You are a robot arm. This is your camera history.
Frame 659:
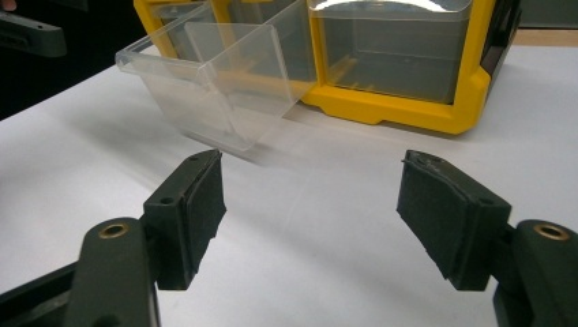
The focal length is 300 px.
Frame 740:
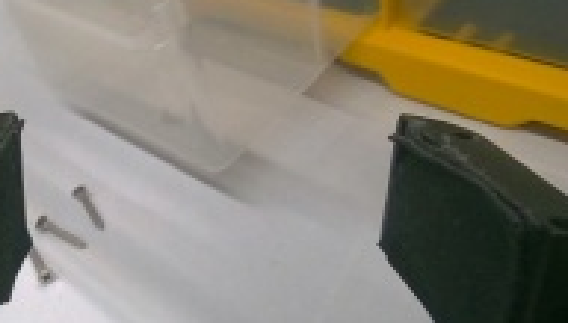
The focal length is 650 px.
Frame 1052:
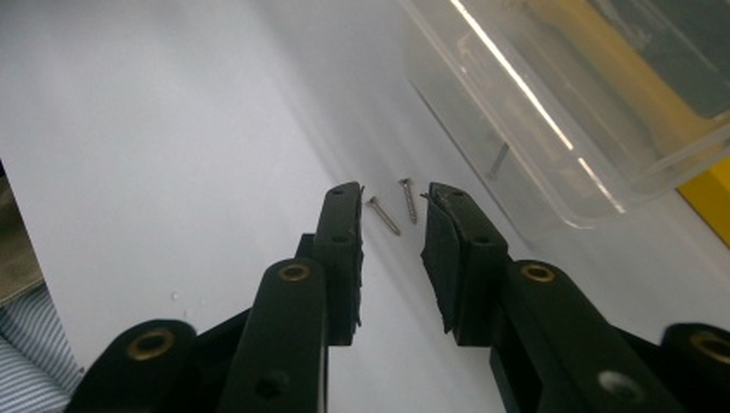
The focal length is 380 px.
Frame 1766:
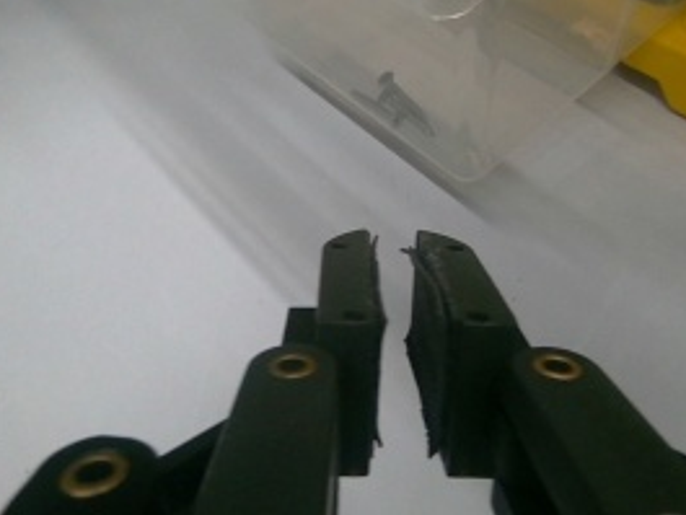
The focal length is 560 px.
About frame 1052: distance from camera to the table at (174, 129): 214 millimetres
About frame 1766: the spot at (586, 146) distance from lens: 205 millimetres
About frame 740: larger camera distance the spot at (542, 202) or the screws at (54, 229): the screws at (54, 229)
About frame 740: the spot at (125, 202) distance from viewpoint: 264 millimetres
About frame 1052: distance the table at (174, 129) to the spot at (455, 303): 196 millimetres
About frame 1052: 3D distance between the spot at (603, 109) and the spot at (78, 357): 306 millimetres
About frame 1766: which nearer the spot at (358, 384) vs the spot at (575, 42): the spot at (358, 384)
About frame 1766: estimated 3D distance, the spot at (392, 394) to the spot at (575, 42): 116 millimetres
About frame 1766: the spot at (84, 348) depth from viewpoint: 181 millimetres
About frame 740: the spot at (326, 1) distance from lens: 251 millimetres
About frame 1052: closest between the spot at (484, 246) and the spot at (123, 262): the spot at (484, 246)
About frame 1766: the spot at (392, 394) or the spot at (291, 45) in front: the spot at (392, 394)
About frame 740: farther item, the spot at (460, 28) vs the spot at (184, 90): the spot at (460, 28)
